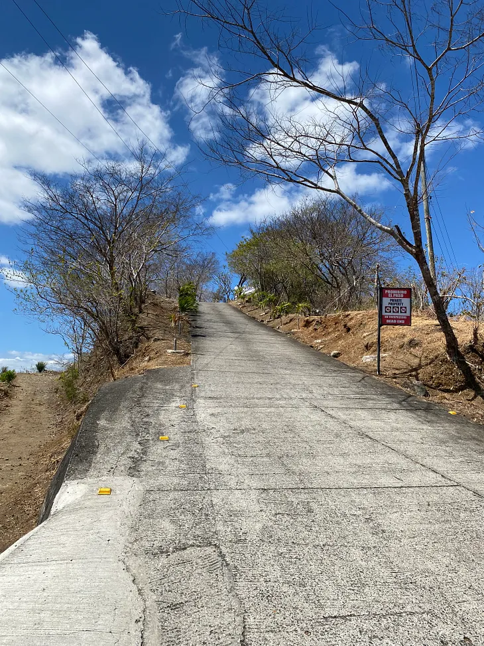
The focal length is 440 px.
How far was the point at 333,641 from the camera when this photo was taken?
233 centimetres

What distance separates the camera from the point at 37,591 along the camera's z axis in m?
2.63

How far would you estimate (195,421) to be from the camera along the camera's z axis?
19.9 feet

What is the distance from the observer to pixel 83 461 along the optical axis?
4.64 m

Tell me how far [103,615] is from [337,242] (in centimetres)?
1973

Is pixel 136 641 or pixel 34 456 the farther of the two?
pixel 34 456

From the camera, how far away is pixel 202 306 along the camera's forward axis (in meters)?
31.3

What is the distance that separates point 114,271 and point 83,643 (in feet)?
38.6

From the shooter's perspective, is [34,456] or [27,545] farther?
[34,456]

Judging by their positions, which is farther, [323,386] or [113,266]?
[113,266]

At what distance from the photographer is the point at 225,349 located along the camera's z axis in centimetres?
1246

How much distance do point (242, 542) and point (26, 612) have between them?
1429 mm

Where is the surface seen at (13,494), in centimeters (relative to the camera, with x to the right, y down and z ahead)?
(-350, 262, 674)

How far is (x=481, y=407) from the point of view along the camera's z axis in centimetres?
764

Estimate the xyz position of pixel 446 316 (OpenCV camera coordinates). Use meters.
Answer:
(4.02, -0.13, 8.63)

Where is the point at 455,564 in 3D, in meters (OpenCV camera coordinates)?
(1.51, 1.70, 3.10)

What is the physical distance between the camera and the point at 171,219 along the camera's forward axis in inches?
645

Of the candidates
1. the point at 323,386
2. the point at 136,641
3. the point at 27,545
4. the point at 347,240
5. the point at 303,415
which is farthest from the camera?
the point at 347,240

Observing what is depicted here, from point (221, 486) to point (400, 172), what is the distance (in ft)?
22.3

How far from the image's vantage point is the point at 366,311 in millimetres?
14094

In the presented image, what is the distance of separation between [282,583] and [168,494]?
1.49m

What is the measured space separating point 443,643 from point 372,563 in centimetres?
70

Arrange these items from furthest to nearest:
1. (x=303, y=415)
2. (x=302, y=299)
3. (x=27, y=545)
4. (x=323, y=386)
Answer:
(x=302, y=299) > (x=323, y=386) > (x=303, y=415) > (x=27, y=545)
